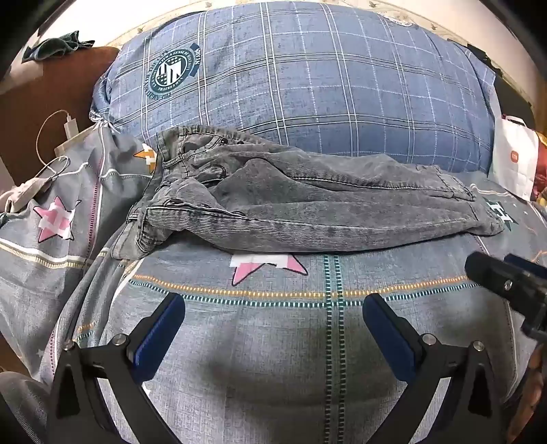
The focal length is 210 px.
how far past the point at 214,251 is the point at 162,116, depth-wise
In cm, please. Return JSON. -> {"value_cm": 14.9}
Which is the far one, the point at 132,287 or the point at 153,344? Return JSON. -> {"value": "point at 132,287"}
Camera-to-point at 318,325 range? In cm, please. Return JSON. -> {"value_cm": 15.5}
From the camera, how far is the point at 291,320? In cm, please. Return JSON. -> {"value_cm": 16.1}
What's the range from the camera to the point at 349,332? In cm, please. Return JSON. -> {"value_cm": 14.8}
